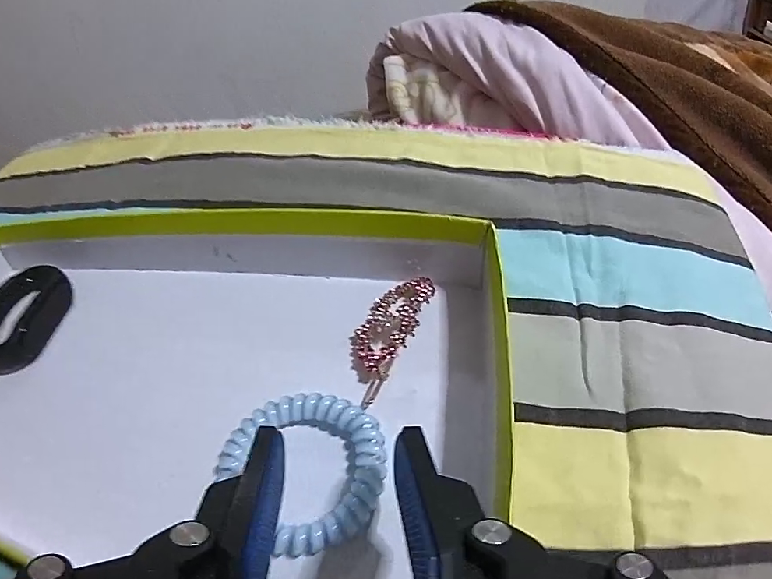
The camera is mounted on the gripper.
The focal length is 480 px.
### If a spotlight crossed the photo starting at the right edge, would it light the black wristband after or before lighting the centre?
after

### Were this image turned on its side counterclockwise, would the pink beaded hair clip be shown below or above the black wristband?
above

